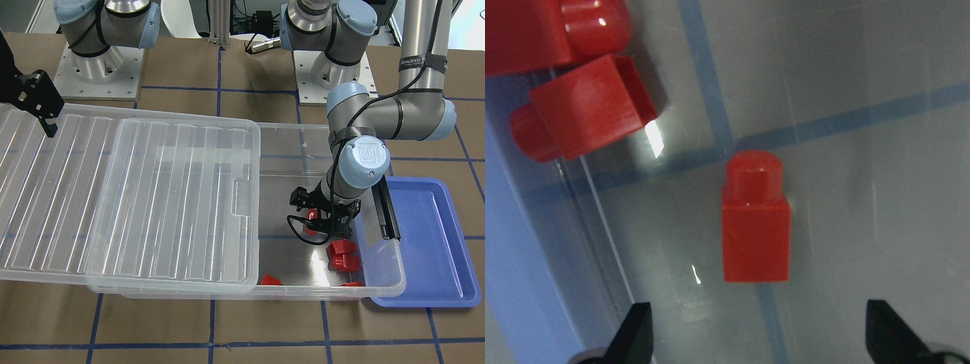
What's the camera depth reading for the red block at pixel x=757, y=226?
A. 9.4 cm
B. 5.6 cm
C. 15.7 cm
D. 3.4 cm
C
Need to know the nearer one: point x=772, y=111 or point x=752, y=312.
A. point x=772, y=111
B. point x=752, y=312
A
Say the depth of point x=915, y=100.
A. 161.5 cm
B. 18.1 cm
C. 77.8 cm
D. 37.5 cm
B
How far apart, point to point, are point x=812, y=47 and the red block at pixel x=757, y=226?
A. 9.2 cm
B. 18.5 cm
A
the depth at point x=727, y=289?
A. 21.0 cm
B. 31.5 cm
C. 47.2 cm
A
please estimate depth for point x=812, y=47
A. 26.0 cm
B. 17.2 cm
B
